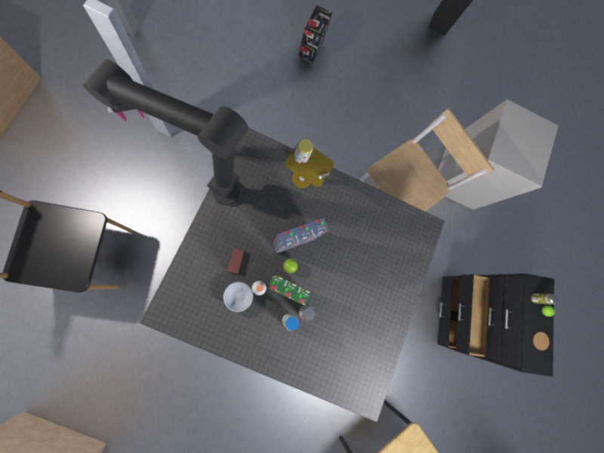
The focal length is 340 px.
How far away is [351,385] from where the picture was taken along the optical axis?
1.590 metres

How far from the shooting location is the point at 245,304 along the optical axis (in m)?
1.556

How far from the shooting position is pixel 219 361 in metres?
2.253

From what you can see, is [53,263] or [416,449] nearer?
[53,263]

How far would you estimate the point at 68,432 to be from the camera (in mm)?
2014

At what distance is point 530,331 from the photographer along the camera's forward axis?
1874 mm

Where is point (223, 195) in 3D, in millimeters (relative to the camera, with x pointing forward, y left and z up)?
(1453, 339, 135)

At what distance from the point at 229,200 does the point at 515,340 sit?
1745 mm

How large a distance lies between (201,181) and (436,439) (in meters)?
2.483

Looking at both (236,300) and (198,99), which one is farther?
(198,99)

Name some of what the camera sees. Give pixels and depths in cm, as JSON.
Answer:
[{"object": "block", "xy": [235, 260], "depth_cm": 157.5}, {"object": "box", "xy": [300, 235], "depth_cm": 136.2}, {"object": "jar", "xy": [306, 312], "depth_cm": 151.9}]

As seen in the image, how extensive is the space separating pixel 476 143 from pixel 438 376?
1678 mm

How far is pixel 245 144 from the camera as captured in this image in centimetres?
170.2

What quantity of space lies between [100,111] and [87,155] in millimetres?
339

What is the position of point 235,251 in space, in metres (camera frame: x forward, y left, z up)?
(1.582, 0.309, -0.118)

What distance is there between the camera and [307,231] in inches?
53.94

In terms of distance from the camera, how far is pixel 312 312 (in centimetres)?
152.2

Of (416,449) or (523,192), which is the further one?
(523,192)
